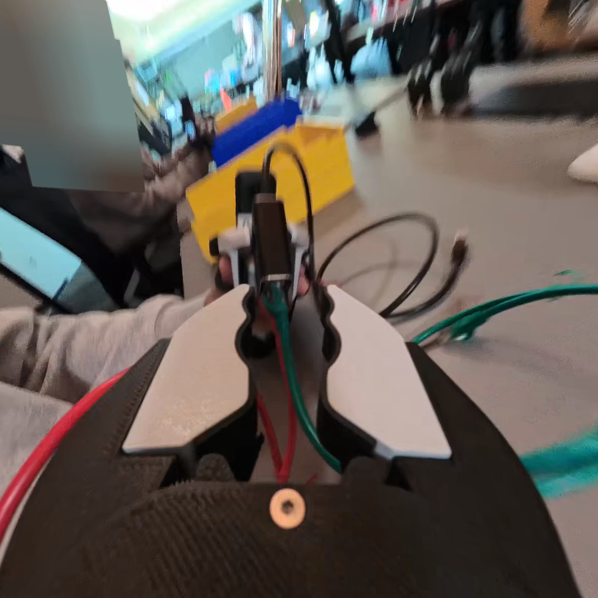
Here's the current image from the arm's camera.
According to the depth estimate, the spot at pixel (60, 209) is 42 inches from the camera.
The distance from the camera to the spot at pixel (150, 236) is 37 inches.
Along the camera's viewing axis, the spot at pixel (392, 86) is 34 inches out.
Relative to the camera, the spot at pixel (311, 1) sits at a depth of 146 inches.
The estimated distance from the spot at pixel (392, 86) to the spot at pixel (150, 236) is 33 inches.
